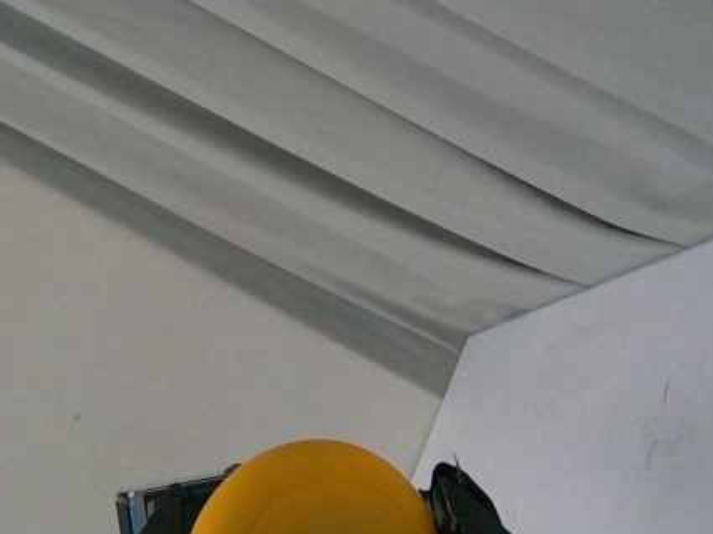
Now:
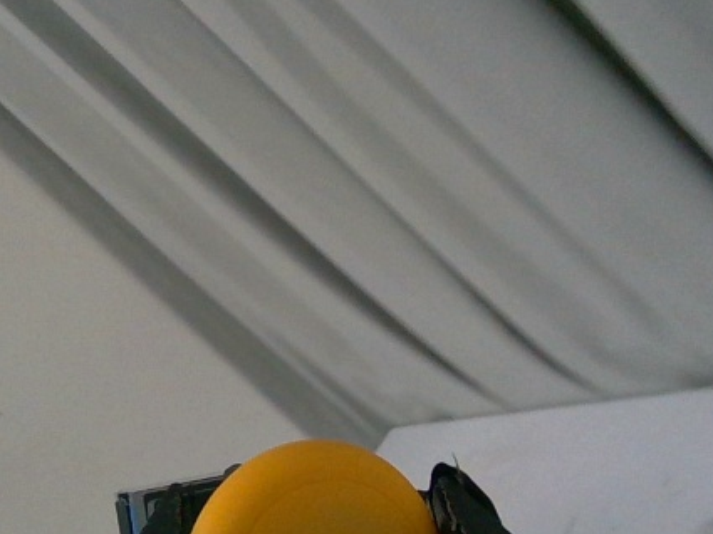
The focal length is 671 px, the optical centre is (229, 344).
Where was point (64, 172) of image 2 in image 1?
[77, 169]
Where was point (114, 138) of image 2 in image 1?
[111, 122]
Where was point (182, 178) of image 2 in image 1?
[185, 143]
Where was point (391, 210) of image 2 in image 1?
[396, 114]
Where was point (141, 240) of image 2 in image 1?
[169, 216]
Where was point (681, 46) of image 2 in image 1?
out of view
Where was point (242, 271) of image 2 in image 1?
[272, 218]
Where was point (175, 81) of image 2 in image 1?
[145, 47]
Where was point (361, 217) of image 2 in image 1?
[368, 130]
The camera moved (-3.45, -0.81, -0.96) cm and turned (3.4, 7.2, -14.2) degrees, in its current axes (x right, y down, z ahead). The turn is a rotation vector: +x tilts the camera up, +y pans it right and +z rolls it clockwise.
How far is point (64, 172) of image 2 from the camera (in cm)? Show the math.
Same point in image 1: (77, 169)
Lens distortion: small
Corrected for the turn = (77, 169) rotated by (-3.4, -7.2, 14.2) degrees = (34, 163)
Disparity in x = 34 - 64 = -30 px
Pixels from centre = 34 - 229 = -195 px
Depth = (focal length * move right - pixels from centre * move ahead) / disparity = (671 * (-3.45) - (-195) * (-0.96)) / (-30) = (-2314.95 - 187.2) / (-30) = -2502.15 / (-30) = 83.4 cm
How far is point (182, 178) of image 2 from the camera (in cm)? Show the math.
Same point in image 1: (185, 143)
Lens distortion: small
Corrected for the turn = (185, 143) rotated by (-3.4, -7.2, 14.2) degrees = (147, 168)
Disparity in x = 147 - 182 = -35 px
Pixels from centre = 147 - 229 = -82 px
Depth = (focal length * move right - pixels from centre * move ahead) / disparity = (671 * (-3.45) - (-82) * (-0.96)) / (-35) = (-2314.95 - 78.72) / (-35) = -2393.67 / (-35) = 68.4 cm
